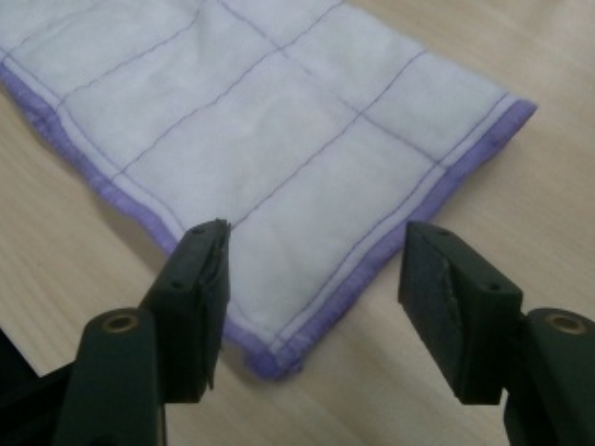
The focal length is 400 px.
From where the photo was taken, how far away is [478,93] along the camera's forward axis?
0.167 meters

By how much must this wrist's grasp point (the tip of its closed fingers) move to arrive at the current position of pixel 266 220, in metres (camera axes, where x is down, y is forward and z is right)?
(-0.010, 0.031, -0.014)

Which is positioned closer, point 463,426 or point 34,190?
point 463,426

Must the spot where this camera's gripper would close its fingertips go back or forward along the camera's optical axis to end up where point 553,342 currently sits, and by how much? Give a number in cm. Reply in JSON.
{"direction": "back", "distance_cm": 5.0}

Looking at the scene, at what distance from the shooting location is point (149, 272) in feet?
0.444

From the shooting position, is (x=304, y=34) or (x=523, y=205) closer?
(x=523, y=205)

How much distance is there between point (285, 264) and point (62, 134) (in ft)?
0.343

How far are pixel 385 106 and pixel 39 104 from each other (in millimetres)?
143

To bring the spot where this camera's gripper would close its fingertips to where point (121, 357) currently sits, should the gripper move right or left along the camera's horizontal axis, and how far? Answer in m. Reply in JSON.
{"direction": "left", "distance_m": 0.029}

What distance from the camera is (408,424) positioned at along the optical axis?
11.7cm

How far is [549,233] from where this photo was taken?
5.68 inches

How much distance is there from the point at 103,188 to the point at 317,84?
0.096 m

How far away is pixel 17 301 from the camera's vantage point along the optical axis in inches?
5.12

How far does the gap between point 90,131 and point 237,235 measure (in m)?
0.076

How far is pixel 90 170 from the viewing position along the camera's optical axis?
5.91 inches

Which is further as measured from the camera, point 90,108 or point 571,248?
point 90,108

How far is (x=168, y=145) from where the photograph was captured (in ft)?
0.512

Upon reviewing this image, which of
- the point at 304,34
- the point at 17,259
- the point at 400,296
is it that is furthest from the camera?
the point at 304,34

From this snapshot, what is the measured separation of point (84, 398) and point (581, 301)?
14.5cm

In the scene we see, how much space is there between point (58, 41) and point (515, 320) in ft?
0.679

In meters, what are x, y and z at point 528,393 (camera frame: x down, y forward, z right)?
(0.027, 0.065, 0.036)

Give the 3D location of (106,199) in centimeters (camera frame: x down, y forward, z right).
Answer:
(-0.9, 14.5, -7.0)

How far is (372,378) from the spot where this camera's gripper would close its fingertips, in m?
0.044

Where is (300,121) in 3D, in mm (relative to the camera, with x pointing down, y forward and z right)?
(-41, 163, 1)

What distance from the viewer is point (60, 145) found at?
0.506ft

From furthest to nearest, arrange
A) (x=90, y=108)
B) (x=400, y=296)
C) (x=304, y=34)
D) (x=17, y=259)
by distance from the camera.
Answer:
1. (x=304, y=34)
2. (x=90, y=108)
3. (x=17, y=259)
4. (x=400, y=296)

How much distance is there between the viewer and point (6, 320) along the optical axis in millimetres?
128
